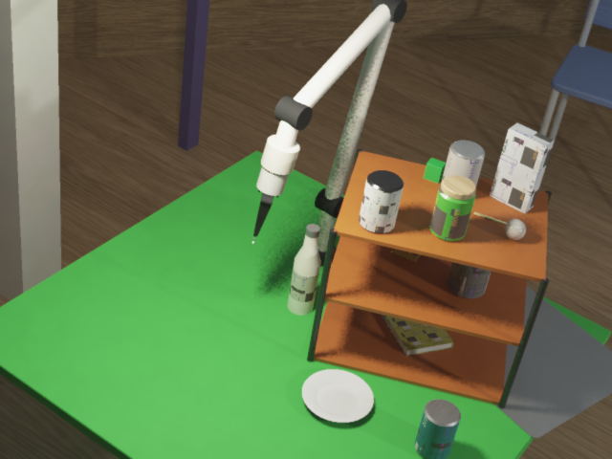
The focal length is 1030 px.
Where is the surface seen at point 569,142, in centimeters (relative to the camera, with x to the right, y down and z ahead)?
(113.0, -37.5, 443.3)

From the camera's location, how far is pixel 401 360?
2.296 m

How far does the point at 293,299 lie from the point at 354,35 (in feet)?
2.020

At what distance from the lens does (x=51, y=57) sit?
9.067 ft

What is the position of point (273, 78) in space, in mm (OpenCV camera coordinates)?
(-145, -661, 4540)

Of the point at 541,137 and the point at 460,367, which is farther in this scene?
the point at 460,367

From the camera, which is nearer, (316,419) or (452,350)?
(316,419)

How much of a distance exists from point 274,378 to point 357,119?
61.5 centimetres

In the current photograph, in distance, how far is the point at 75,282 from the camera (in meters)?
2.381

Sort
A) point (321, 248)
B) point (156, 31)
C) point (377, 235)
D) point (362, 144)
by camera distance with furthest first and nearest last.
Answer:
point (156, 31), point (362, 144), point (321, 248), point (377, 235)

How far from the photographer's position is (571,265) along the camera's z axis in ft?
12.199

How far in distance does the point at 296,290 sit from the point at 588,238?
1.862 metres

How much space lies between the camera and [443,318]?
7.088 ft

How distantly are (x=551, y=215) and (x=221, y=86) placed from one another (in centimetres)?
149.2

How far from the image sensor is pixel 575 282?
11.939ft

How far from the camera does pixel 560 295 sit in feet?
11.717

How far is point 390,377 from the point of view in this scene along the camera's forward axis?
2.256 meters
